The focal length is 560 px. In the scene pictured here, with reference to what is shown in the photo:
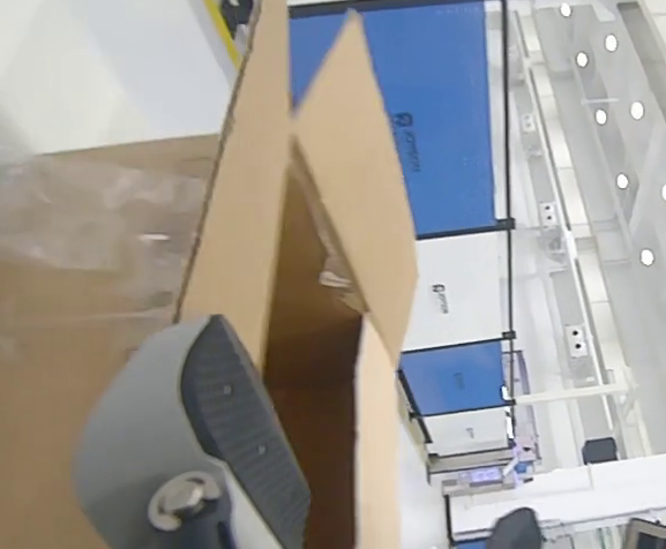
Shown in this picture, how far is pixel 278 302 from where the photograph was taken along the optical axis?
47.4 centimetres

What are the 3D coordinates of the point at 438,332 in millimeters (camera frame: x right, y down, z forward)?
(802, 452, 4353)

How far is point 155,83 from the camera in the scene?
1.951 metres

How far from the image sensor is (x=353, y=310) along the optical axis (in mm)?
476

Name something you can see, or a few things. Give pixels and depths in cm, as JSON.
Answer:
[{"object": "box", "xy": [22, 371], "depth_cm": 28.3}]

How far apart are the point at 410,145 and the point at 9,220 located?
2.729 m

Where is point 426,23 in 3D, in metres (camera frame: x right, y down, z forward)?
(0.384, -1.064, 2.420)

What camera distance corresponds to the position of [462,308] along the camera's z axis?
405.5cm

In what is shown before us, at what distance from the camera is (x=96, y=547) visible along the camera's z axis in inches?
8.91

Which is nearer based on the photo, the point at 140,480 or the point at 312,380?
the point at 140,480

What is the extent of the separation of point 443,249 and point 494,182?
24.52 inches

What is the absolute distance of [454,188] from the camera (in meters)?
3.138

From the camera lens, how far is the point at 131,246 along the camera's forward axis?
309 mm

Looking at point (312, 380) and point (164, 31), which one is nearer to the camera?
point (312, 380)

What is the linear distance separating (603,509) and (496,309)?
3504mm

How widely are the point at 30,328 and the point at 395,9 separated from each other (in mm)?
2411

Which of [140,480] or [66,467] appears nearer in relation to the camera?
[140,480]

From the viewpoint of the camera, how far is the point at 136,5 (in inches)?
74.82
